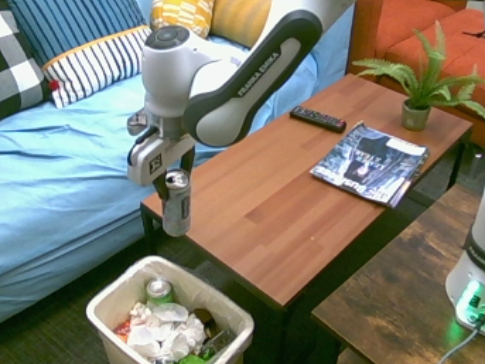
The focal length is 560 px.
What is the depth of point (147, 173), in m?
0.947
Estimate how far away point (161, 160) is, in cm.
96.8
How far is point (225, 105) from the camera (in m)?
0.795
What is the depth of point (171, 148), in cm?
97.9
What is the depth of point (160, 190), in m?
1.051
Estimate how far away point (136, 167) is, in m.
0.933
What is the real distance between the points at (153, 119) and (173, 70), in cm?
11.2
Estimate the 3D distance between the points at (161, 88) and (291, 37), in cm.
23.7
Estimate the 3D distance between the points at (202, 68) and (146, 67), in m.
0.086
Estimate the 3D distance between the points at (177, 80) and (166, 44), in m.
0.058
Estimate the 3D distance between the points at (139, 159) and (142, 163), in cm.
0.8
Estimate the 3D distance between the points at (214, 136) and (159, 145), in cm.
15.7
